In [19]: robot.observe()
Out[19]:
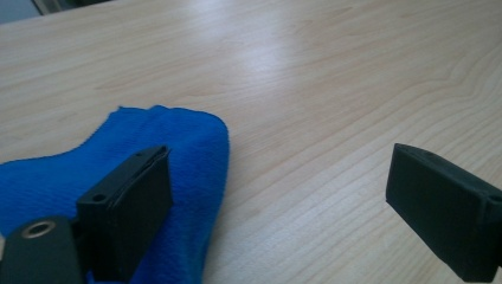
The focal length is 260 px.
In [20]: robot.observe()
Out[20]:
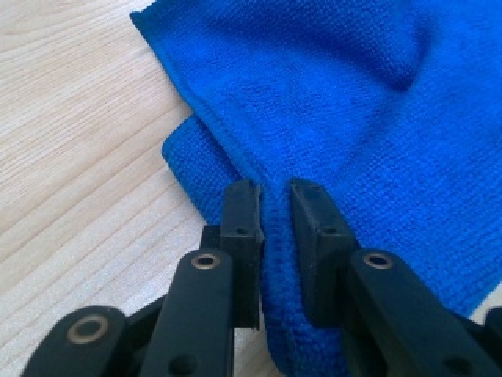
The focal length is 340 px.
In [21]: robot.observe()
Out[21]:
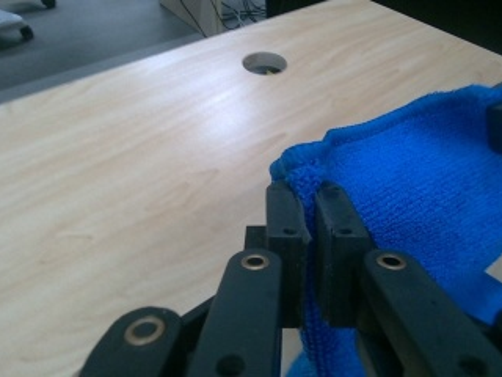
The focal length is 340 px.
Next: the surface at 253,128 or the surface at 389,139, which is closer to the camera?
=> The surface at 389,139.
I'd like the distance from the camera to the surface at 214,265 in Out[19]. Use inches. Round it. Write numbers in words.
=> Six inches.
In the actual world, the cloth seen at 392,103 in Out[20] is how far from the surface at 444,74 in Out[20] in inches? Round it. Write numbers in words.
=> One inch.
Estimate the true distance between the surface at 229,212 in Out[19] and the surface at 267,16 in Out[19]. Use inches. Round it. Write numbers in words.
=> Ten inches.
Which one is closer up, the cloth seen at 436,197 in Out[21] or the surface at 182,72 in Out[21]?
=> The cloth seen at 436,197 in Out[21].
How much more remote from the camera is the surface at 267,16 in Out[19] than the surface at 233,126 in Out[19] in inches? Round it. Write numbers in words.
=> Five inches.
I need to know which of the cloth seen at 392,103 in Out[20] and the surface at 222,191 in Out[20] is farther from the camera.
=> The cloth seen at 392,103 in Out[20].
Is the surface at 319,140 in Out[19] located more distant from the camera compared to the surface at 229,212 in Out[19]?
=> Yes.
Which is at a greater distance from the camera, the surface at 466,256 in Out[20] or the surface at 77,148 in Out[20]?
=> The surface at 77,148 in Out[20].
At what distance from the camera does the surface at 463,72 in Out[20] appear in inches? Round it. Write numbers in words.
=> Five inches.
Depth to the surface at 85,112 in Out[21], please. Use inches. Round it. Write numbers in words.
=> Twelve inches.
